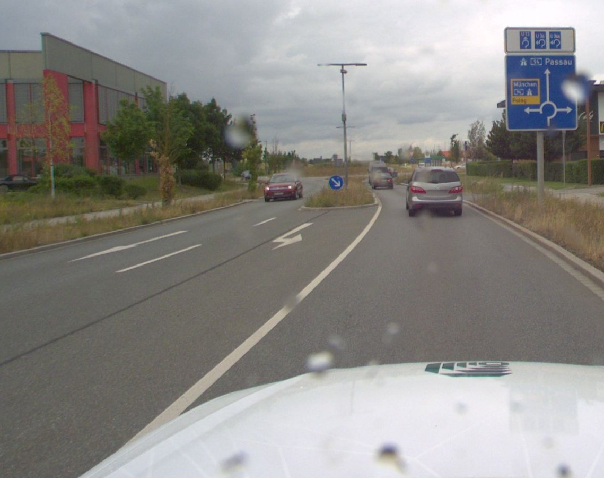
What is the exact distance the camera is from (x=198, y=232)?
16153mm

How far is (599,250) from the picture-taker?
23.0ft

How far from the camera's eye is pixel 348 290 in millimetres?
6969

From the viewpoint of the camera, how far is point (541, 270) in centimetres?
704

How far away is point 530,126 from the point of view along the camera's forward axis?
1581cm

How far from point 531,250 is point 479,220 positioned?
6.02 meters

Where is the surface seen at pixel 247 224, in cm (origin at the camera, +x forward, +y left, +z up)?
(1726, 147, 48)

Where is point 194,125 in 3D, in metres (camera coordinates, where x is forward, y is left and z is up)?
(47.06, 8.41, 9.54)

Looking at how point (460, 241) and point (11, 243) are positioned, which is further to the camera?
point (11, 243)

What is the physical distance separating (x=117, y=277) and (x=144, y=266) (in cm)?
102

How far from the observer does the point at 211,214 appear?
2428cm

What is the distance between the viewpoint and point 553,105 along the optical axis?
51.0 feet

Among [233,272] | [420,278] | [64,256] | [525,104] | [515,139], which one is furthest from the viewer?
[515,139]

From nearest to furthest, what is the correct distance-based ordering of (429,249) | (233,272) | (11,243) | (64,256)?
(233,272) → (429,249) → (64,256) → (11,243)

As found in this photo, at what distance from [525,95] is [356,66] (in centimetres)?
1255

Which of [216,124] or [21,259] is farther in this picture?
[216,124]

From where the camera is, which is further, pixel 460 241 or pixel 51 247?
pixel 51 247

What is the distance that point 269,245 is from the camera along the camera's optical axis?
11.7 meters

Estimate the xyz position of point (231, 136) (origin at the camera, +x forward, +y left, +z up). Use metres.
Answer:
(60.15, 7.06, 11.16)

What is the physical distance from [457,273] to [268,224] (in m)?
10.0

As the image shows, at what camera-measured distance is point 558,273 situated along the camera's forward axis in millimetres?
6705

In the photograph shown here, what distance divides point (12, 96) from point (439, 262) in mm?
50812

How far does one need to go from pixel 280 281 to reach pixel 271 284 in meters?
0.15
